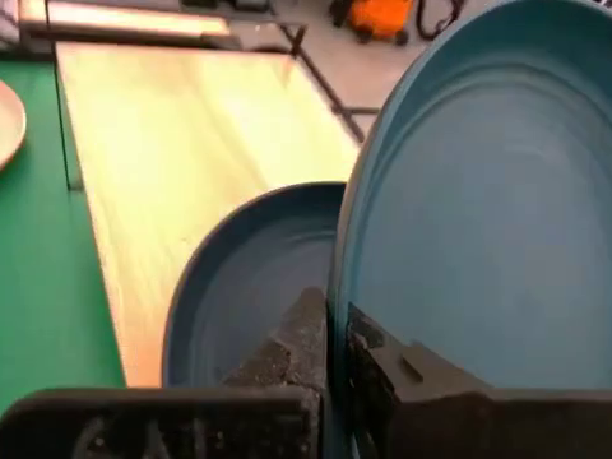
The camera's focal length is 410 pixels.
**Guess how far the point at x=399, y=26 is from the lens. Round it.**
Looks like 271 centimeters.

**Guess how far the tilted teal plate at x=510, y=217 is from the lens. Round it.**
Looks like 15 centimeters.

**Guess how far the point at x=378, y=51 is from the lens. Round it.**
Looks like 270 centimeters.

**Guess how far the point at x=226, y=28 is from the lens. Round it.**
Looks like 62 centimeters.

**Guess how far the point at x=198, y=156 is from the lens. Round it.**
Looks like 25 centimeters.

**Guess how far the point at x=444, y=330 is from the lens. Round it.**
Looks like 14 centimeters.

